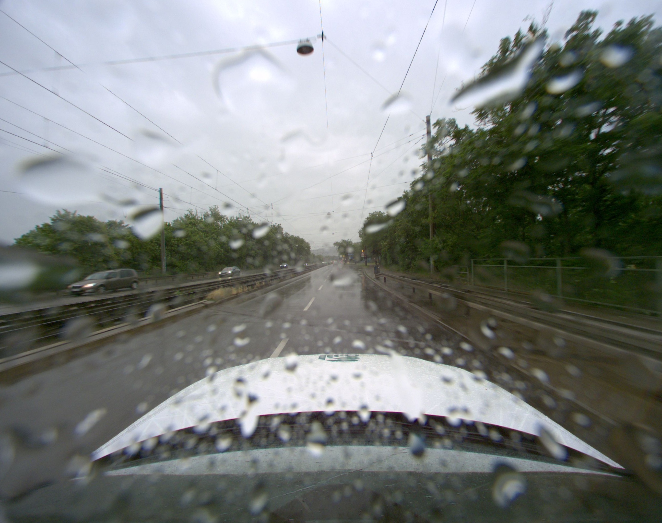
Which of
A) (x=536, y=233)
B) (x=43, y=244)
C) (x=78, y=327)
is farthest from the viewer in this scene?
(x=43, y=244)

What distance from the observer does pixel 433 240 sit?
17.7 meters

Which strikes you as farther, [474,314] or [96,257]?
[96,257]

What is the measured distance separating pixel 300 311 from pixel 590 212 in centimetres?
1232

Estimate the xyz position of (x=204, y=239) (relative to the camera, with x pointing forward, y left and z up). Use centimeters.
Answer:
(4563, 2405, 372)

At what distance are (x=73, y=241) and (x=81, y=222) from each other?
3.16m

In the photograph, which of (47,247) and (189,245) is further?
(189,245)

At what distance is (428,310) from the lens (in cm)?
709

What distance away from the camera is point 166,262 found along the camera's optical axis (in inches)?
1364

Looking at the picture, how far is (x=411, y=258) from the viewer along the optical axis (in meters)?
23.2

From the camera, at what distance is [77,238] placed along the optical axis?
83.8 ft

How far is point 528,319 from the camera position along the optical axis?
3842mm

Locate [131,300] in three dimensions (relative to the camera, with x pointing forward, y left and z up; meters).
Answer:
(10.38, 8.55, -1.69)

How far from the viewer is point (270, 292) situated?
13120 millimetres

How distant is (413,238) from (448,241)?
735 centimetres

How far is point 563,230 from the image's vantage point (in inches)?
409

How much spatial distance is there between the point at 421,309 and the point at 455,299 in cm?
120

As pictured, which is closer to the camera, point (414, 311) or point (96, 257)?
point (414, 311)

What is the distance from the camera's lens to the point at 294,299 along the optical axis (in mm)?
10440

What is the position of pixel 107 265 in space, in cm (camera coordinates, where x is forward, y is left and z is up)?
(2689, 2472, -61)

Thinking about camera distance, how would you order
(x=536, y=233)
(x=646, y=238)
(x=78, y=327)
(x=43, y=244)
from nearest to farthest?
1. (x=78, y=327)
2. (x=646, y=238)
3. (x=536, y=233)
4. (x=43, y=244)

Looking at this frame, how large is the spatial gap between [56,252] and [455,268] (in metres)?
36.4

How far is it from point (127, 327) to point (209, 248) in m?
45.8
